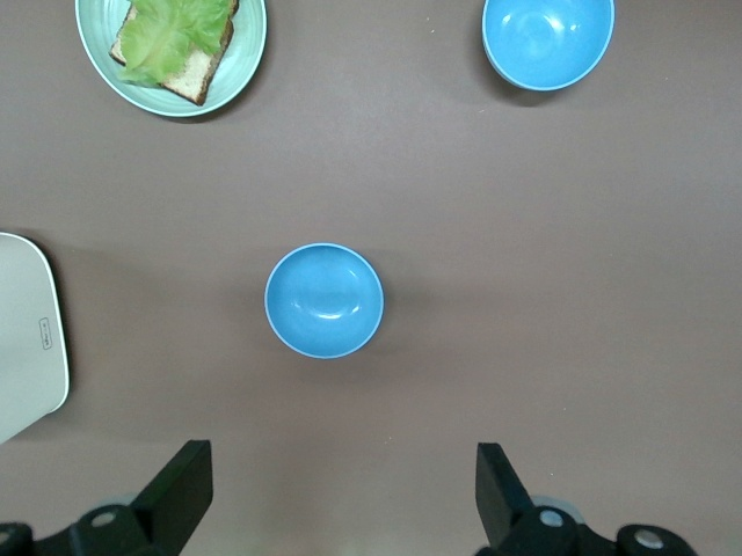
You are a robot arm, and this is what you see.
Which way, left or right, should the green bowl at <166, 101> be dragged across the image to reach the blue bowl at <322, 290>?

right

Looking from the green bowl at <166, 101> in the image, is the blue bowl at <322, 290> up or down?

down

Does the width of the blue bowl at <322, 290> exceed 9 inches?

no

